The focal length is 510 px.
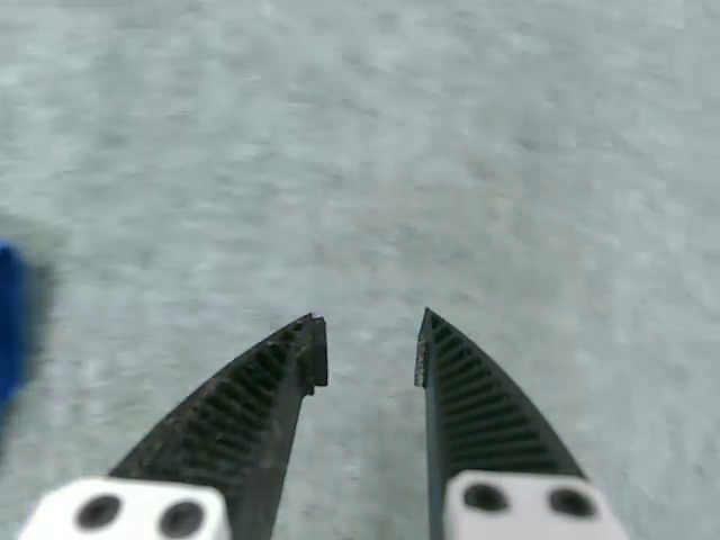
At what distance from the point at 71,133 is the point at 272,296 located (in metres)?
0.10

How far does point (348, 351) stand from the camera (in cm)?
21.8

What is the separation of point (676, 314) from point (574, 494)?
0.22 m

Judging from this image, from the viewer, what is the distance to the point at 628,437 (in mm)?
247

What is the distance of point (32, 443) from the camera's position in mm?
188

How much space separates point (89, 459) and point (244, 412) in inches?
5.13

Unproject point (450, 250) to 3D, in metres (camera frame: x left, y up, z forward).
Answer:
(-0.044, 0.006, 0.232)

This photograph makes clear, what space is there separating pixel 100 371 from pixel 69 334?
0.02 meters

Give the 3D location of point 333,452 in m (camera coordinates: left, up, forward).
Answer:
(0.008, -0.079, 0.214)

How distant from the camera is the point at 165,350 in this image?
0.658 feet

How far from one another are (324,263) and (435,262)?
0.168 feet

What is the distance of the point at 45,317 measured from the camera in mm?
191

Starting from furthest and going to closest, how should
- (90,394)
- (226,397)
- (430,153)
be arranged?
1. (430,153)
2. (90,394)
3. (226,397)

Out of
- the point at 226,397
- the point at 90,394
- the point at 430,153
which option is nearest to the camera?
the point at 226,397

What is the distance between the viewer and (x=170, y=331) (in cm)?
20.1

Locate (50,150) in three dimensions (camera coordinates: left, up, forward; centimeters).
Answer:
(11.5, 4.3, 19.5)

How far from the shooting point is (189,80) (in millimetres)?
209

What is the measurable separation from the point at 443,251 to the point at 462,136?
5.4 centimetres

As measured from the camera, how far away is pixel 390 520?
21.7 centimetres

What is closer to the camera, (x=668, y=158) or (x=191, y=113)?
(x=191, y=113)

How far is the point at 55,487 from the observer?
0.621ft

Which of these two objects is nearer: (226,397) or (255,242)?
(226,397)
